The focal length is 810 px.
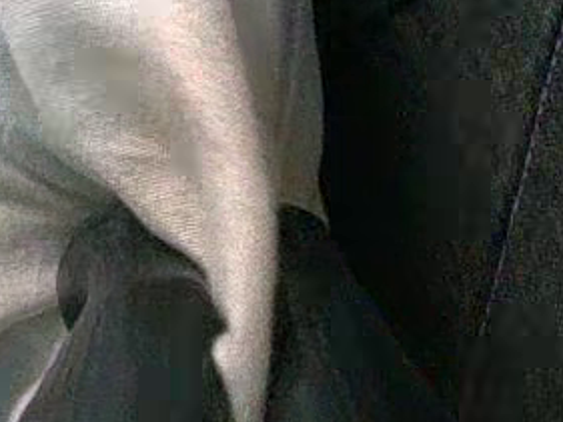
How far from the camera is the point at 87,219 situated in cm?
8.6

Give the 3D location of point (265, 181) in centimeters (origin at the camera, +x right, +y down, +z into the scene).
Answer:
(-0.2, -0.3, 7.1)

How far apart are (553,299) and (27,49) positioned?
0.121 m

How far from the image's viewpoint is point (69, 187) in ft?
0.284

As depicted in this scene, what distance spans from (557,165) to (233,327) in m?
0.119

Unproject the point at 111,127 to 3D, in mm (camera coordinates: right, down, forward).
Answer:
(-16, -8, 77)

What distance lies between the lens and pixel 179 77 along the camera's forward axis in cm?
7.3

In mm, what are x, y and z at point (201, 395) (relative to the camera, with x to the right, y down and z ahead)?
(-6, 14, 62)

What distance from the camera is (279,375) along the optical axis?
0.214ft

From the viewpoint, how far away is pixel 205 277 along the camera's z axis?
7.1cm

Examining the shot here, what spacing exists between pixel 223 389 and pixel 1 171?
0.040m

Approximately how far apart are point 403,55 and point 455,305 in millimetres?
73

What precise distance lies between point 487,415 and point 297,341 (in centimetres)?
12.6

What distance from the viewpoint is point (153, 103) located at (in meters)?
0.074

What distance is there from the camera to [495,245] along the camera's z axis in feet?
0.604

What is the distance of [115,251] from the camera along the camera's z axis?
0.074 meters

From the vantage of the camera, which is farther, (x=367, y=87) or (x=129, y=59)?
(x=367, y=87)

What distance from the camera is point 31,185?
8.9cm

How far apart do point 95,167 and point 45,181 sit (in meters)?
0.013
